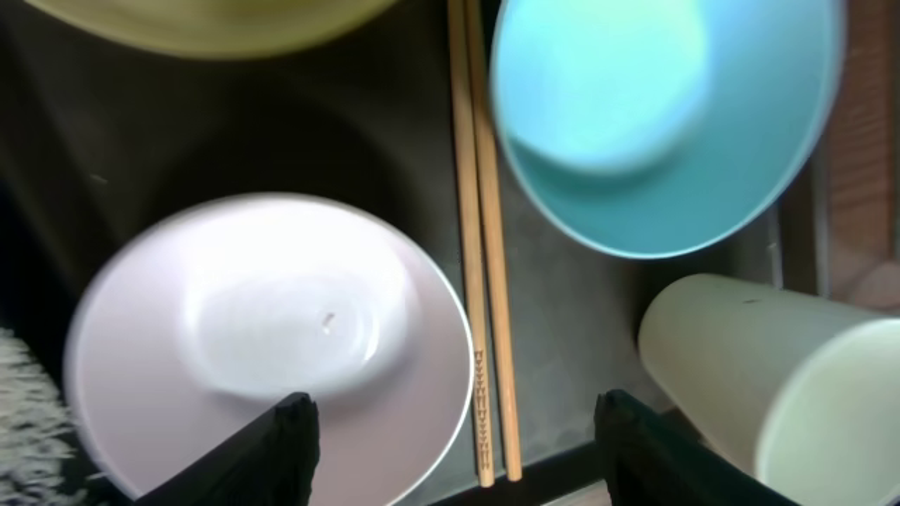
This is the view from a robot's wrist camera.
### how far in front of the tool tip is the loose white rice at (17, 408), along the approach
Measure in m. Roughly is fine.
The loose white rice at (17, 408) is 0.06 meters ahead.

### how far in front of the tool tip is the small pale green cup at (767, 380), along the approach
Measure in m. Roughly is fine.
The small pale green cup at (767, 380) is 0.04 meters ahead.

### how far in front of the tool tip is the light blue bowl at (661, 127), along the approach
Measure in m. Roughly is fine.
The light blue bowl at (661, 127) is 0.13 meters ahead.

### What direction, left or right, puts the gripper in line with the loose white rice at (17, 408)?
From what I can see, left.

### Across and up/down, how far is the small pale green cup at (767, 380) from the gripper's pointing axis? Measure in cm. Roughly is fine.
In the tool frame, pointing the fingers straight at the small pale green cup at (767, 380) calls for a shift of 10 centimeters to the right and 3 centimeters down.

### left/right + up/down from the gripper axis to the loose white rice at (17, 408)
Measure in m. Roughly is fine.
To center the loose white rice at (17, 408) on the tool axis, the gripper moves 0.17 meters to the left and 0.06 meters down.

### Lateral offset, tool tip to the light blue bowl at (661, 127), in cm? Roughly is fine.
Around 9 centimeters to the right.

